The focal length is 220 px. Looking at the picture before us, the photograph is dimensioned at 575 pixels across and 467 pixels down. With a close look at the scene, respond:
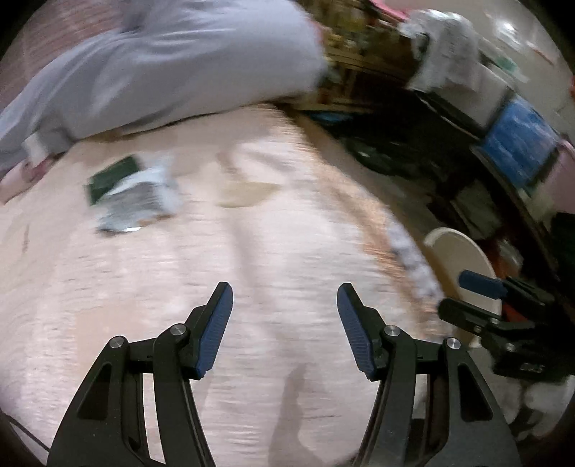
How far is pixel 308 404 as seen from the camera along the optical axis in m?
0.126

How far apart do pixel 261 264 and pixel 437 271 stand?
208mm

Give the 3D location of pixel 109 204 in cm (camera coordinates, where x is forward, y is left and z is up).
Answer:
(19.9, 20.5, 3.5)

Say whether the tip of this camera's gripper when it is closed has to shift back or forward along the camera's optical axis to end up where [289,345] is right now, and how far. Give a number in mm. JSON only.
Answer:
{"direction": "forward", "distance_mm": 20}

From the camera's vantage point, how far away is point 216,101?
0.840 ft

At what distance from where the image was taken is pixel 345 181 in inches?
9.71

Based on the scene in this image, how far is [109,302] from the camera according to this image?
16.1cm

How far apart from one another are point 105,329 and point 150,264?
3.37 inches

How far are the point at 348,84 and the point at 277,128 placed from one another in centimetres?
91.1

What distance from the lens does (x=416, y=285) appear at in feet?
0.604

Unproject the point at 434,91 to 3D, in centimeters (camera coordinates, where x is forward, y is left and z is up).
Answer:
(78.0, -79.1, 75.0)

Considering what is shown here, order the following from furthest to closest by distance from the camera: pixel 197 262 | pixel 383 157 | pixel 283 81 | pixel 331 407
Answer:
pixel 383 157 → pixel 283 81 → pixel 197 262 → pixel 331 407

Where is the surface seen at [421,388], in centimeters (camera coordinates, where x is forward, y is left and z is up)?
(14.1, -13.1, -14.7)

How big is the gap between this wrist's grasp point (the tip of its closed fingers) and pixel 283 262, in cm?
6.3

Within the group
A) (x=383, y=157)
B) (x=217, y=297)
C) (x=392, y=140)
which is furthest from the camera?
(x=392, y=140)

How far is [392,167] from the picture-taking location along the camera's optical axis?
107.4 cm

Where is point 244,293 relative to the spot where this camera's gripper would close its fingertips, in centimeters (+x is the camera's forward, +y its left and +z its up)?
(4.6, 3.2, -1.4)

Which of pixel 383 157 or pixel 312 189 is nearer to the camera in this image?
pixel 312 189

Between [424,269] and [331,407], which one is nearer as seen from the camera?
[331,407]

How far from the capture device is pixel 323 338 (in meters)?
0.155

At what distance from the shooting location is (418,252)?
21.1 centimetres

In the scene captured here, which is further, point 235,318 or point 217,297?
point 235,318

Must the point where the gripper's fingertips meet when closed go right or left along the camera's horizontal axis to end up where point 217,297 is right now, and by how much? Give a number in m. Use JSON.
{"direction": "left", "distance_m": 0.032}

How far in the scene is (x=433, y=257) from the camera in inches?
9.18

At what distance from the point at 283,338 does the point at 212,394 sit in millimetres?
71

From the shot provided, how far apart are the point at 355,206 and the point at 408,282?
0.321ft

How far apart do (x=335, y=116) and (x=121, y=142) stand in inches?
40.80
